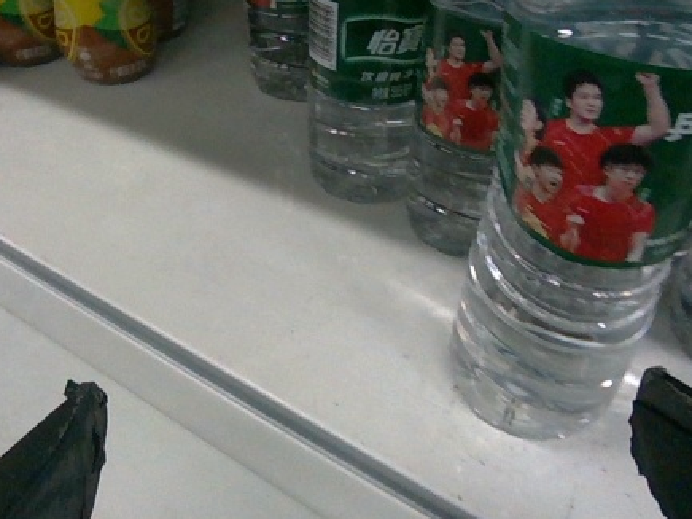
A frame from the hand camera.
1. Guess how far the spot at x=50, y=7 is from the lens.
About 432 mm.
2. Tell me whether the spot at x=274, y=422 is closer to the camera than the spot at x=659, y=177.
No.
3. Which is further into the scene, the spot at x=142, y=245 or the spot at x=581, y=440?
The spot at x=142, y=245.
